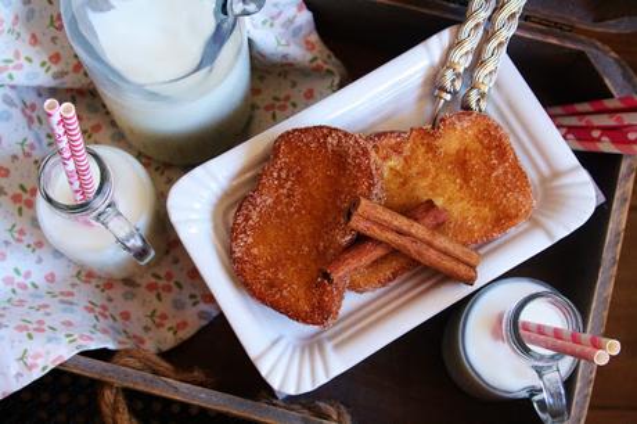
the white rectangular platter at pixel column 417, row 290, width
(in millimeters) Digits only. 168
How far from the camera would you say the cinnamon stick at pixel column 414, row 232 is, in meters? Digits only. 0.699
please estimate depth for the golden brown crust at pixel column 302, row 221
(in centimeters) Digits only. 71.9
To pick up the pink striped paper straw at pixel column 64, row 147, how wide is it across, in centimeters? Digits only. 0.7
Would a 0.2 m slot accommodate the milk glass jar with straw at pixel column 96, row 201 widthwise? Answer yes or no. yes
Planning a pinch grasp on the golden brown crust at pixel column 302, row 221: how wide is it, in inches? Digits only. 2.8
